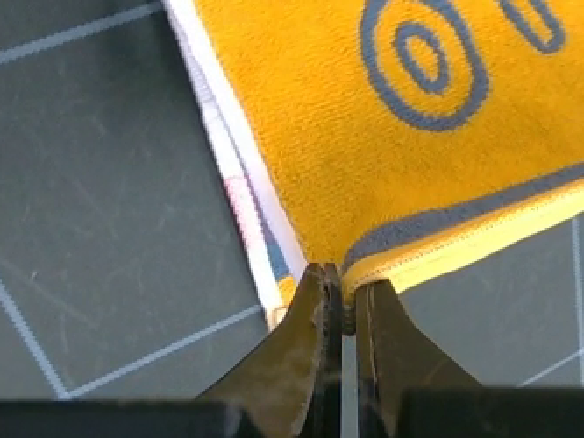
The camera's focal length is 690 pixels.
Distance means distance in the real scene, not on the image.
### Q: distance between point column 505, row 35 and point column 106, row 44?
11.4 cm

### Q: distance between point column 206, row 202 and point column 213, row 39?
6.0 cm

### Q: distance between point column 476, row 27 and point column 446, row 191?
5.1 cm

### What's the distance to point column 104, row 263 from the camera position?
22.0 cm

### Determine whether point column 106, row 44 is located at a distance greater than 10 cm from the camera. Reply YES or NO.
YES

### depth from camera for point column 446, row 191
18.5 cm

